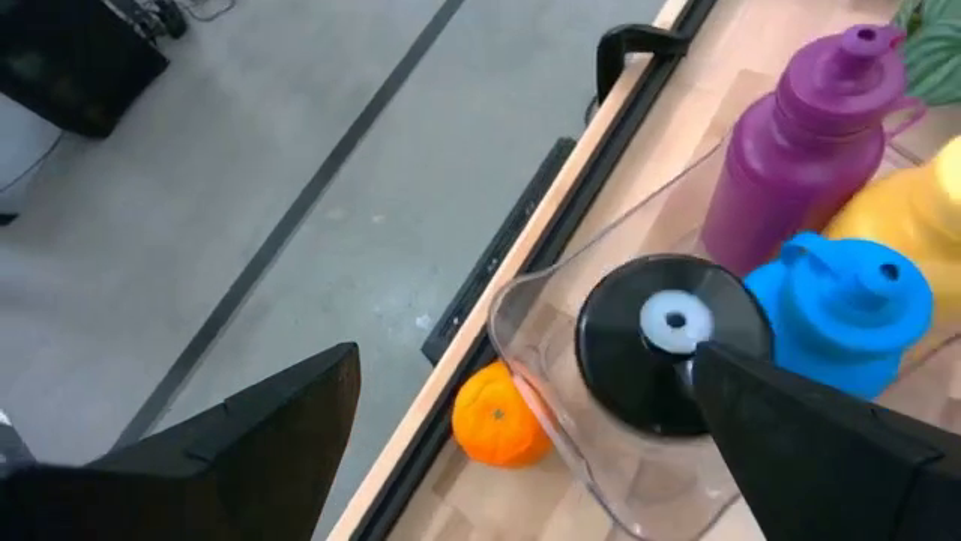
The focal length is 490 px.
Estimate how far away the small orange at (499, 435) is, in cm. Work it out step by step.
Actual span ~ 6.6 cm
Edges: (467, 381), (518, 466)
Span in pixels = sqrt((518 - 467)**2 + (466 - 381)**2) = 99 px
Distance = focal length * actual span / span in pixels = 490 * 6.6 / 99 = 32.7 cm
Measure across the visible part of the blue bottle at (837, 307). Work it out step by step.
Actual span ~ 7.4 cm
Edges: (750, 273), (916, 339)
Span in pixels = sqrt((916 - 750)**2 + (339 - 273)**2) = 179 px
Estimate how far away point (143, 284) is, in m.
1.776
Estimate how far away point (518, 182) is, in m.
1.458
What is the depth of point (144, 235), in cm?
186.0
